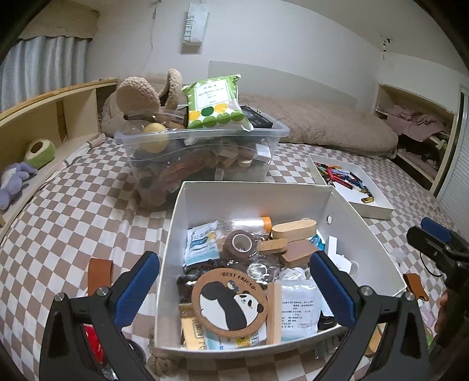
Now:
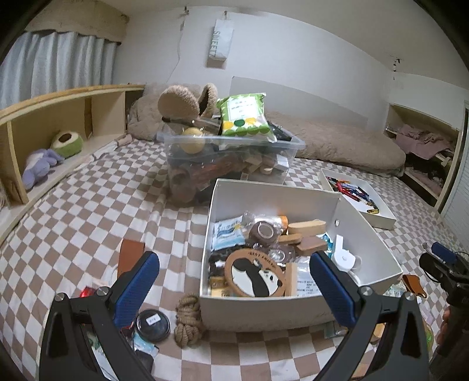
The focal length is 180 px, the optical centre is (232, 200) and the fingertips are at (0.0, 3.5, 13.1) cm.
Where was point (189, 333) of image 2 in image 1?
[162, 365]
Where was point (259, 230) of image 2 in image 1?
[234, 244]
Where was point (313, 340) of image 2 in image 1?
[302, 362]
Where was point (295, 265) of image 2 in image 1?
[278, 284]
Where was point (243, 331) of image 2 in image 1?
[222, 359]
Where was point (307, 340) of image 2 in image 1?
[296, 362]
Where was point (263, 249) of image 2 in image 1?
[240, 266]
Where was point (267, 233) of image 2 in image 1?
[244, 246]
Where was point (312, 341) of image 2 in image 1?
[301, 362]
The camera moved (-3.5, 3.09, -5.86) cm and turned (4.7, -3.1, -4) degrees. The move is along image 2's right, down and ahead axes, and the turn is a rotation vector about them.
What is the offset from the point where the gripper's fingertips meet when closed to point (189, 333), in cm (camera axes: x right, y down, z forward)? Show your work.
Match in image 1: (162, 365)
Lens distortion: too large to triangulate
Depth by eye ≈ 18.0 cm
Right of the camera ≈ -5.6 cm
Down from the camera ≈ 16.9 cm
Offset = (right, down, depth) - fingertips = (-5.6, 16.9, 18.0) - (0.0, 3.5, 13.1) = (-5.6, 13.4, 4.9) cm
Would the fingertips close on that exact spot? no
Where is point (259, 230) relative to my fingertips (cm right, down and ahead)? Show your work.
Match in image 1: (234, 244)
Lens distortion: small
Without the rotation = (234, 244) rotated by (-4.7, 3.1, 4) degrees = (240, 260)
Shift in y = 260 - 230 = 30 px
Pixels from centre = 260 - 200 = 60 px
Depth = (focal length · move down - pixels from centre · move ahead) / shift = (180 · 3.09 - 60 · (-5.86)) / 30 = (556.2 - (-351.6)) / 30 = 907.8 / 30 = 30.3 cm
Right of the camera = (x - centre x) · depth / focal length = (259 - 232) · 30.3 / 180 = 4.5 cm
Down from the camera = (y - centre y) · depth / focal length = (230 - 200) · 30.3 / 180 = 5.0 cm
Offset = (right, down, depth) - fingertips = (4.5, 5.0, 30.3) - (0.0, 3.5, 13.1) = (4.5, 1.5, 17.2) cm
Would the fingertips close on that exact spot? no
